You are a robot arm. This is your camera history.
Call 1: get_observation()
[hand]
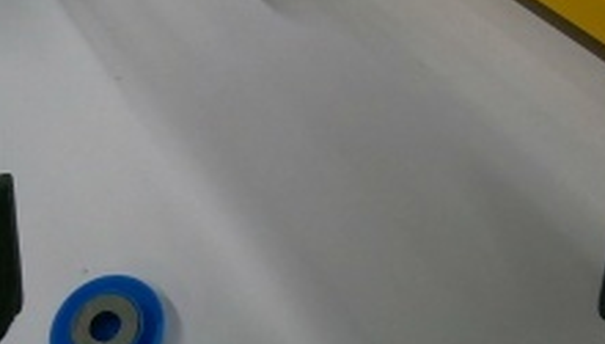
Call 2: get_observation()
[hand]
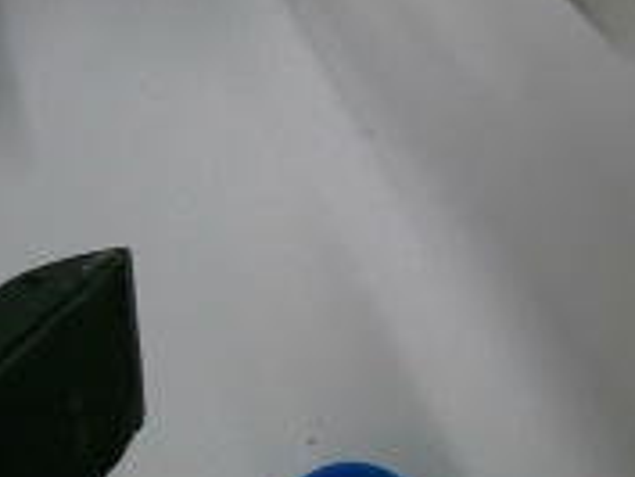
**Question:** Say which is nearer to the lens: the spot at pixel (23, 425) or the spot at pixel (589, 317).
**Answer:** the spot at pixel (23, 425)

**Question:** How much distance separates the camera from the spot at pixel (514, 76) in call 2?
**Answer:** 7.2 in

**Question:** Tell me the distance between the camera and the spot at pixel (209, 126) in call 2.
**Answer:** 7.7 in

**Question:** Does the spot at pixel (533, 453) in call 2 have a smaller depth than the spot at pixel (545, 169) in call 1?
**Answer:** yes

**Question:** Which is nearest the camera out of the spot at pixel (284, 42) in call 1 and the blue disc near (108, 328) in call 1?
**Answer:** the blue disc near (108, 328) in call 1

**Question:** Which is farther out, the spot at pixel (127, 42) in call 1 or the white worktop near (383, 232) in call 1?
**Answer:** the spot at pixel (127, 42) in call 1

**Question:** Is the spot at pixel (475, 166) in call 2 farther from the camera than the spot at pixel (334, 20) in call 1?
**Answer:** no

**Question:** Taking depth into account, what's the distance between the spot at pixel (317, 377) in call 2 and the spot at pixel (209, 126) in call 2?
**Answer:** 2.9 in

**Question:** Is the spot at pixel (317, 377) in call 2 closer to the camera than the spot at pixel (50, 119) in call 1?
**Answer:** yes

